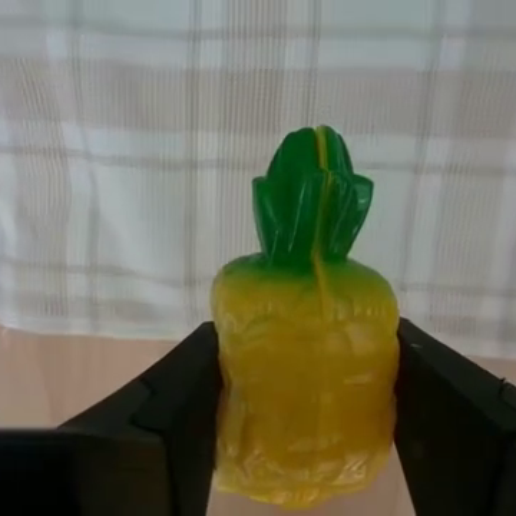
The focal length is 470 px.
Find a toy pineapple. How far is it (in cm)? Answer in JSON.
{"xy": [303, 303], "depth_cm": 8.5}
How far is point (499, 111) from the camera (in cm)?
14.0
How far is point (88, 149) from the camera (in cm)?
15.1
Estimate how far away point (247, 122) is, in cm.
14.6
